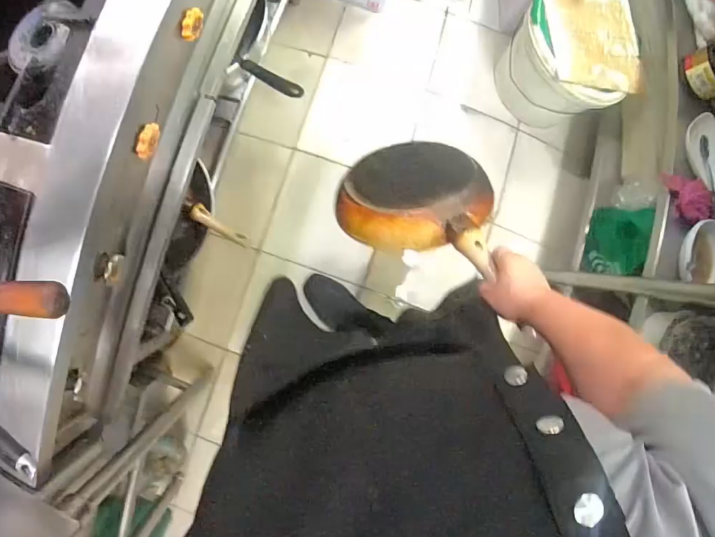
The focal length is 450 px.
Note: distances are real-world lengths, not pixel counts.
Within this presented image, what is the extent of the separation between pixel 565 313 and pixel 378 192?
36.1 cm

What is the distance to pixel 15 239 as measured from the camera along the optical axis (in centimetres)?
38.6

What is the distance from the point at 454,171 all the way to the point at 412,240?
0.464 feet

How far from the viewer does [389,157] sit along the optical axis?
766 millimetres

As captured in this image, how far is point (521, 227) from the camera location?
1.249m

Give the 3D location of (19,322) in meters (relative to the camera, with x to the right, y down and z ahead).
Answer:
(-0.372, 0.061, 0.389)

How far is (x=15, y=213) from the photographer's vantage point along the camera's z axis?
383mm

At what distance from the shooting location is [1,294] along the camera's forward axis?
249 mm

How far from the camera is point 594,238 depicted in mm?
1062

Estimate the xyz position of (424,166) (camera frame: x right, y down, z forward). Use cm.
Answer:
(11.6, -16.8, 72.4)

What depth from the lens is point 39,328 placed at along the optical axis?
15.48 inches

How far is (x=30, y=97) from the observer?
381 mm

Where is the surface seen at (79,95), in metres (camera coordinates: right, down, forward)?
(-0.291, -0.195, 0.386)

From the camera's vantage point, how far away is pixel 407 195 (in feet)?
2.247
